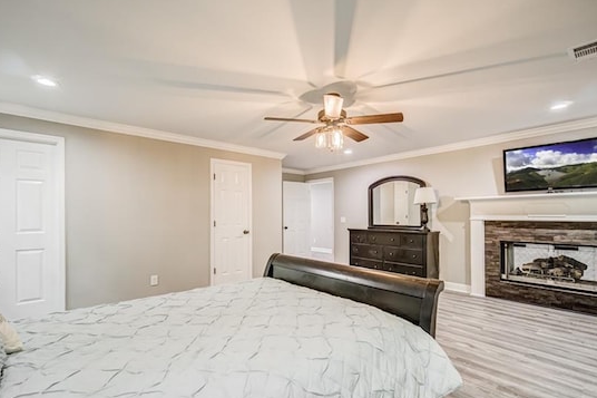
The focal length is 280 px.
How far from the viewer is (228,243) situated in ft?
15.3

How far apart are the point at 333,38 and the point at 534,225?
3.92 metres

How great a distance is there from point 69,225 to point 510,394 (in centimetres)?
453

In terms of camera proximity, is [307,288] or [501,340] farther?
[501,340]

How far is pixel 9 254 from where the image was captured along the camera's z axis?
118 inches

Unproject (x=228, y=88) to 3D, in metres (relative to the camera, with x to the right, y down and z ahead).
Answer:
(-0.65, -1.02, 2.70)

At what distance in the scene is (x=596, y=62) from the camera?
2345 millimetres

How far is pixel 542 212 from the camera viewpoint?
3.98 m

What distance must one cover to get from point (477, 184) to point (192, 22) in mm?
4538

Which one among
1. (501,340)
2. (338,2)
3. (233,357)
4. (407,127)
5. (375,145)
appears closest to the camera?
(233,357)

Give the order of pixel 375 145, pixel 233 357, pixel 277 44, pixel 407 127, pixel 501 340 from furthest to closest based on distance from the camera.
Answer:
pixel 375 145 > pixel 407 127 > pixel 501 340 > pixel 277 44 > pixel 233 357

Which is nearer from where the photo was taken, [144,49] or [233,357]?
[233,357]

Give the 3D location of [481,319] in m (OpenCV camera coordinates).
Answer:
(2.22, 1.47, 3.39)

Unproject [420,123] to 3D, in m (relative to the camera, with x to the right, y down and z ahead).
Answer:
(1.56, -0.96, 3.72)

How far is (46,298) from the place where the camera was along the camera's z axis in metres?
3.14

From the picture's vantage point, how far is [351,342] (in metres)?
1.34

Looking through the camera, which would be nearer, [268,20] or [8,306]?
[268,20]

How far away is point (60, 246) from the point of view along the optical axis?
3.22 meters

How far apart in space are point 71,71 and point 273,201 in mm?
3429

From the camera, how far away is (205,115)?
3412mm

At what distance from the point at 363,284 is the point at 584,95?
10.1 feet

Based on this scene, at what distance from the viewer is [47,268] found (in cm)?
317

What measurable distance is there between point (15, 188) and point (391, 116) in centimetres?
397
